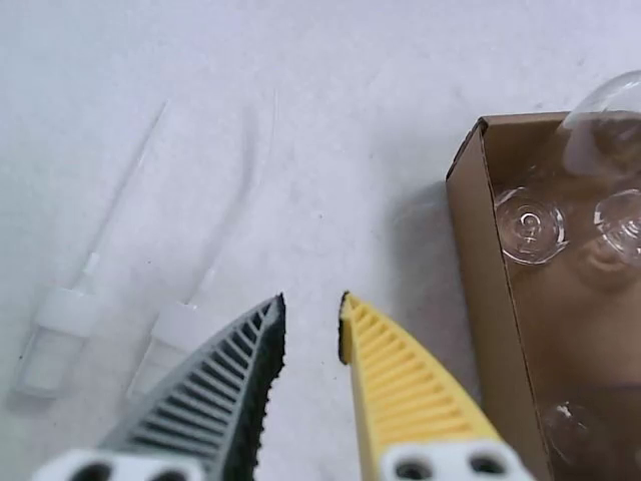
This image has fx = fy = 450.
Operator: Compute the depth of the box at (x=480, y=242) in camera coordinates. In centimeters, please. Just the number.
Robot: 18.9
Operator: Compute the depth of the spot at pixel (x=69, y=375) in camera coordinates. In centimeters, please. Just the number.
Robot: 18.9
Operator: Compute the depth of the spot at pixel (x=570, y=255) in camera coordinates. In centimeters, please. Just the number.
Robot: 21.9
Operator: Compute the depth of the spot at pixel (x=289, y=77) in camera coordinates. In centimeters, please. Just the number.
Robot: 25.5
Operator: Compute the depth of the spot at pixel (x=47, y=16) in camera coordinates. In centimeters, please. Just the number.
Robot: 26.5
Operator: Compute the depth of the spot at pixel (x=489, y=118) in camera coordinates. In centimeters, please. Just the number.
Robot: 18.8
